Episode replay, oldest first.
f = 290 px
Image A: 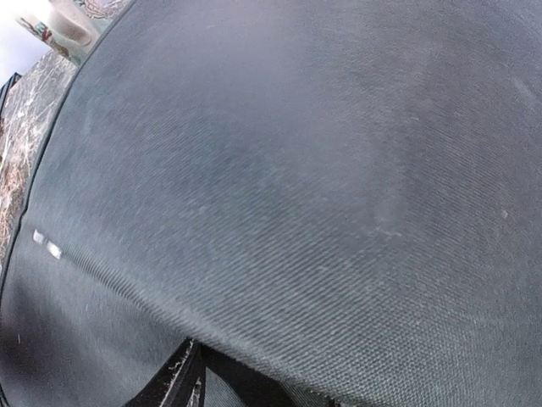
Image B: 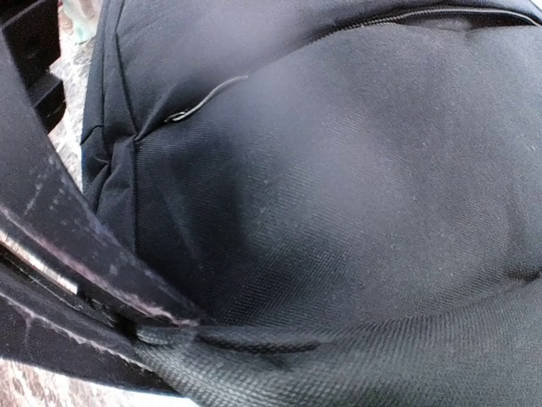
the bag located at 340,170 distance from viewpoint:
85 millimetres.
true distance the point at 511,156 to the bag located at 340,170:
67 millimetres.
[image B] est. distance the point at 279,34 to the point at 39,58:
82 millimetres.
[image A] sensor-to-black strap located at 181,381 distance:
68 millimetres.
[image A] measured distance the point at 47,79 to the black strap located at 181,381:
459 millimetres.
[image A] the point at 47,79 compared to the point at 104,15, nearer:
The point at 104,15.
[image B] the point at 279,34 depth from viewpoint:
93 millimetres.
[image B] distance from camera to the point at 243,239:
83 millimetres.
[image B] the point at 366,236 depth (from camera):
79 millimetres.
